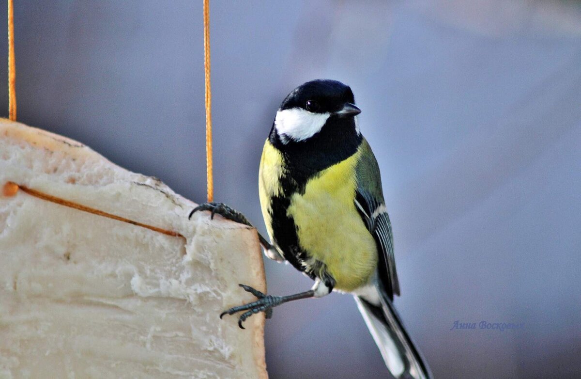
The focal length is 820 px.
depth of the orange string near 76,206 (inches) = 13.0
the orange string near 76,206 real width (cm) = 0.2
